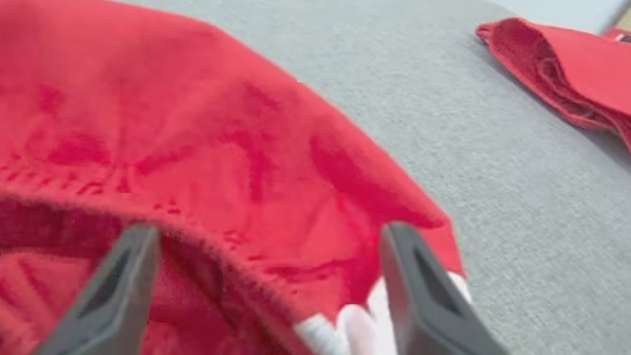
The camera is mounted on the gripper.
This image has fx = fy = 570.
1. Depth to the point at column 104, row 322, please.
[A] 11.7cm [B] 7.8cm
B
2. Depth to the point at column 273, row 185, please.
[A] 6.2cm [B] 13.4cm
B
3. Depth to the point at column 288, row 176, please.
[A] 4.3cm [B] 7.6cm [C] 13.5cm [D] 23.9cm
C
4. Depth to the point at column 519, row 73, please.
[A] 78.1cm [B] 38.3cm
B
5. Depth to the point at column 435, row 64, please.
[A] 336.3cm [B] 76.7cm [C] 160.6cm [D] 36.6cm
D
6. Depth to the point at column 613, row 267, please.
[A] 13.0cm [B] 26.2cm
B
